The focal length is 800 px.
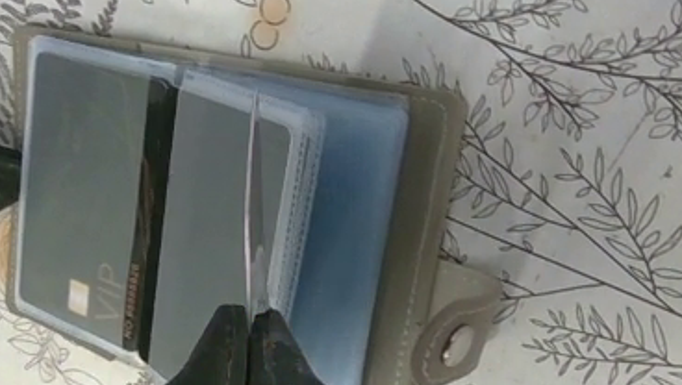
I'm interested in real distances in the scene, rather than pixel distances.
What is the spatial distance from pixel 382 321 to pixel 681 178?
74 millimetres

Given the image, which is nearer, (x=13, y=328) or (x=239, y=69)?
(x=239, y=69)

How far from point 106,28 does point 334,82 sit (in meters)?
0.084

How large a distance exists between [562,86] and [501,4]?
0.94 inches

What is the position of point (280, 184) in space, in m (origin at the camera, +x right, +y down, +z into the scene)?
(-0.015, -0.002, 0.194)

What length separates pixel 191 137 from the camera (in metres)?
0.212

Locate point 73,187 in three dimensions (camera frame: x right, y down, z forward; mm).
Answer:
(-83, -1, 241)

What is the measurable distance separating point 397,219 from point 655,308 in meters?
0.061

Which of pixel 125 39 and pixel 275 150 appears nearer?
pixel 275 150

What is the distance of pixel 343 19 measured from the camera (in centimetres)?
21.3

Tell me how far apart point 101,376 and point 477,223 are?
0.147m

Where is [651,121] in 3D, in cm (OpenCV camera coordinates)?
(6.7, -1.5, 18.3)

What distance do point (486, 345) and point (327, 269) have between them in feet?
0.148

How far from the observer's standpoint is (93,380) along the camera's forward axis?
272 millimetres

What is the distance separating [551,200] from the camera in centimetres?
19.4

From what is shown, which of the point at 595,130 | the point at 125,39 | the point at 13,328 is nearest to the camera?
the point at 595,130

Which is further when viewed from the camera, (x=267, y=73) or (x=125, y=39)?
(x=125, y=39)

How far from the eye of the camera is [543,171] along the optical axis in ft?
0.637

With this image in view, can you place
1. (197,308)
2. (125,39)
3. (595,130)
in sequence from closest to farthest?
(595,130)
(197,308)
(125,39)

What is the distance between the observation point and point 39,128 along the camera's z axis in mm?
245

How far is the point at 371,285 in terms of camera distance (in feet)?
0.641

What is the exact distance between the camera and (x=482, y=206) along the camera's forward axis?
20.2 cm

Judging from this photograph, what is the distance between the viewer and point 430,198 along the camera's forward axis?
205 mm
